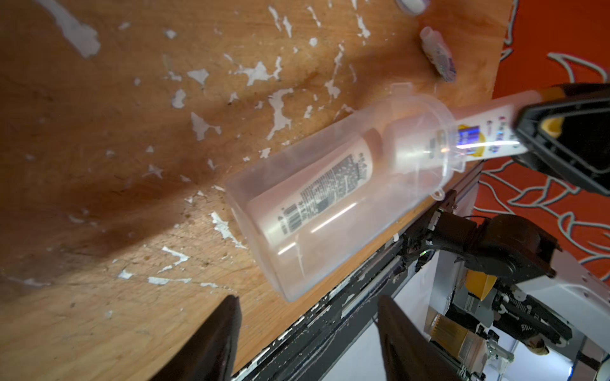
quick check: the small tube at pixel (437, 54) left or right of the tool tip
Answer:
To bring the tool in line with the small tube at pixel (437, 54), nudge it right.
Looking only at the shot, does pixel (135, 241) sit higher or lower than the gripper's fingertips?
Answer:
In the shot, pixel (135, 241) appears higher than the gripper's fingertips.
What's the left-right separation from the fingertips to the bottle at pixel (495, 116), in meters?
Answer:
With respect to the gripper tips, the lateral displacement of the bottle at pixel (495, 116) is 0.135 m to the right.
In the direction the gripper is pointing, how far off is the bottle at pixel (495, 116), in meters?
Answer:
Along where the gripper points, the separation between its tips and the bottle at pixel (495, 116) is 0.096 m.
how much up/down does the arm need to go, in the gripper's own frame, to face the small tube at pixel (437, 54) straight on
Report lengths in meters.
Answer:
Seen from the wrist camera, the small tube at pixel (437, 54) sits off the gripper axis vertically, at 0.101 m up.
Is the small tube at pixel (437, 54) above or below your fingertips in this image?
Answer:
In the image, the small tube at pixel (437, 54) is above the fingertips.
